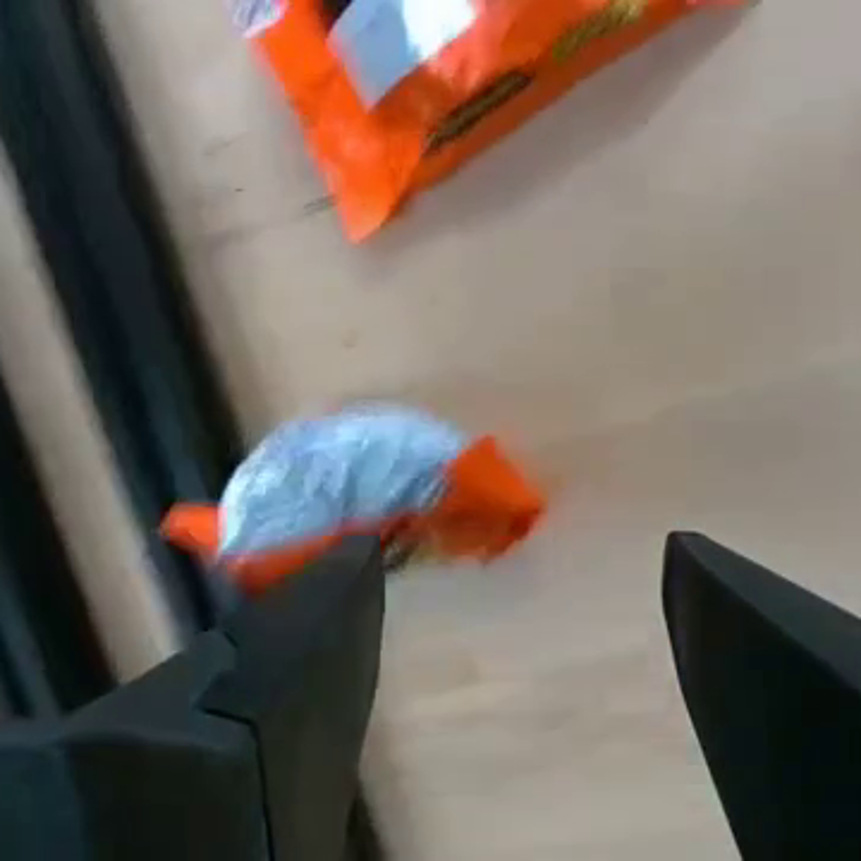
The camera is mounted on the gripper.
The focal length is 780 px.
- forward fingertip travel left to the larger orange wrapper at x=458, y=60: 5.0 cm.
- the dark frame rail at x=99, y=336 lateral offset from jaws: Left: 8.5 cm.
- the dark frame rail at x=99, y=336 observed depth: 16.0 cm.
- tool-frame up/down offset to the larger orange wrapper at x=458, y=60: Up: 7.1 cm.
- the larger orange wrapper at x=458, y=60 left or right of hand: Left.
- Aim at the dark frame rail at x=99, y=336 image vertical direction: Up.
